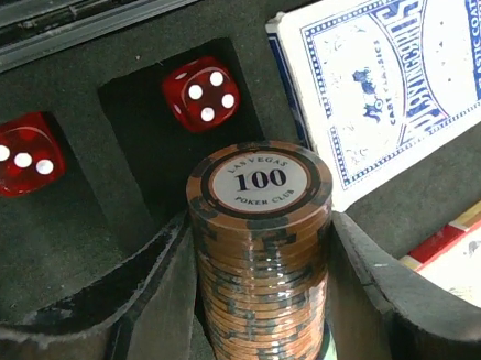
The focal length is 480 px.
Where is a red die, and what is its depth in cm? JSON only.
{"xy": [199, 86], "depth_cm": 13.4}
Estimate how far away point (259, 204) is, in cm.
12.1
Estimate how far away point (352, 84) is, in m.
0.151
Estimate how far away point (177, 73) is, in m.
0.135
